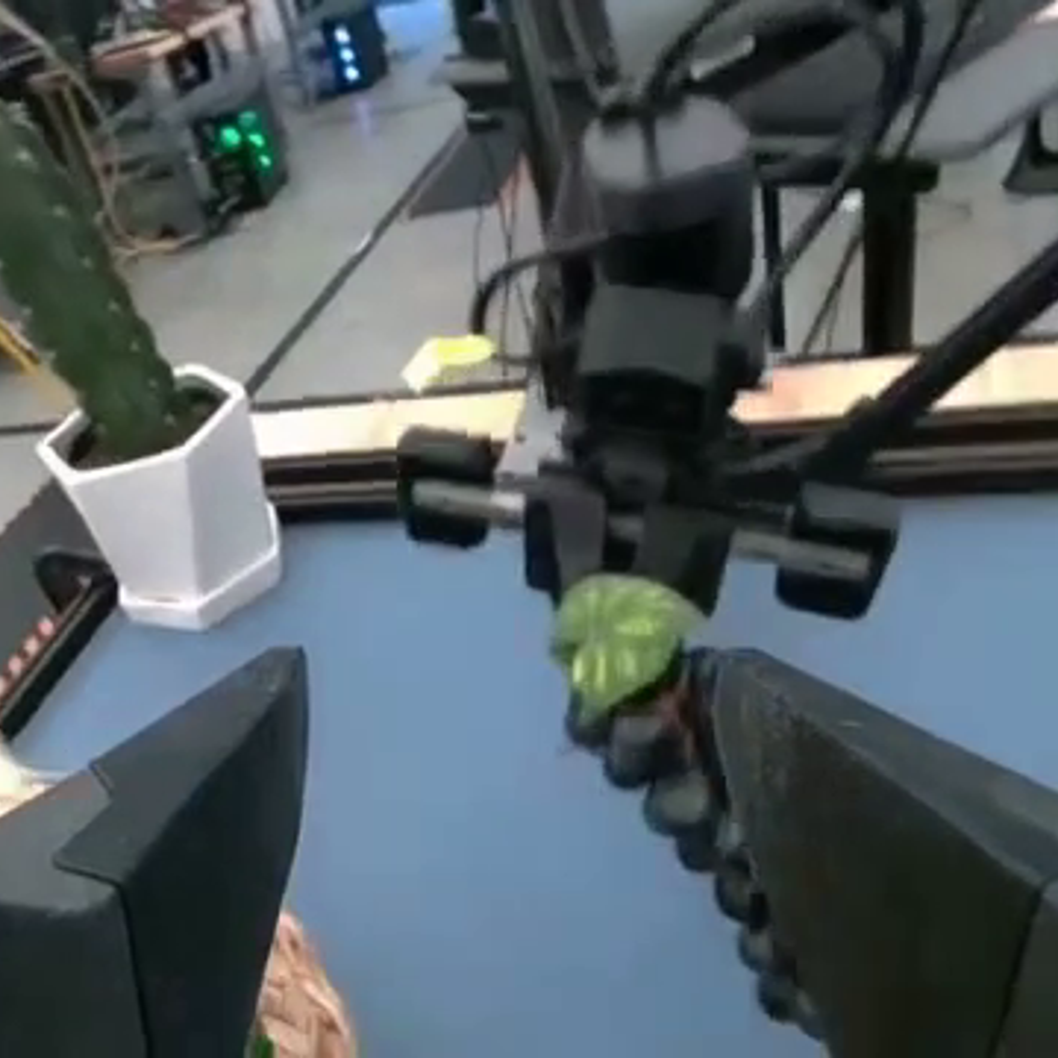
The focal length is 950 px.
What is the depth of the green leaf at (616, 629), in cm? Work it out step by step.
Actual size ≈ 4.5 cm
Edges: (574, 688), (652, 582)
Size in the image = √((652 - 574)² + (688 - 582)²) = 132 px
Depth = focal length · actual size / size in the image = 950 · 4.5 / 132 = 32.4 cm
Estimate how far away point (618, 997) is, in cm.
38.8
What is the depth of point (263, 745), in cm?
8.5
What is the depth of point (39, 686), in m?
0.646
